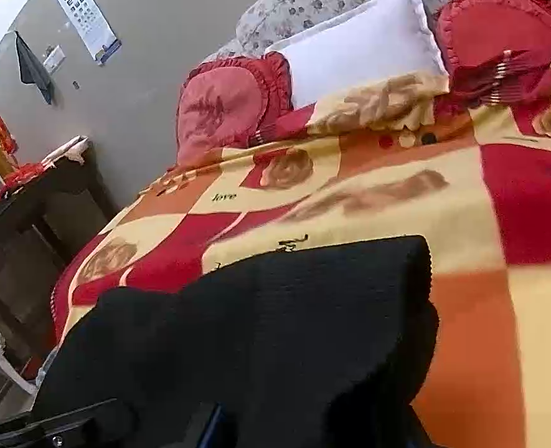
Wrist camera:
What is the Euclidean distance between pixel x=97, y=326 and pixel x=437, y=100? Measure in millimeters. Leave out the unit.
653

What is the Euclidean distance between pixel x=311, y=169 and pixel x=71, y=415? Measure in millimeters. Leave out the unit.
652

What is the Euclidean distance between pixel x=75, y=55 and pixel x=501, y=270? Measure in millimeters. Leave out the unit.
1935

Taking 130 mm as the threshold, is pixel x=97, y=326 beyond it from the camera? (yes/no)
Yes.

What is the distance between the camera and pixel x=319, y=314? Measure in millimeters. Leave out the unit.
104

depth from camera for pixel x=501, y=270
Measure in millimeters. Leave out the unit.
209

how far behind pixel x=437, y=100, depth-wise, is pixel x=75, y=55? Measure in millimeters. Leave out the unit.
912

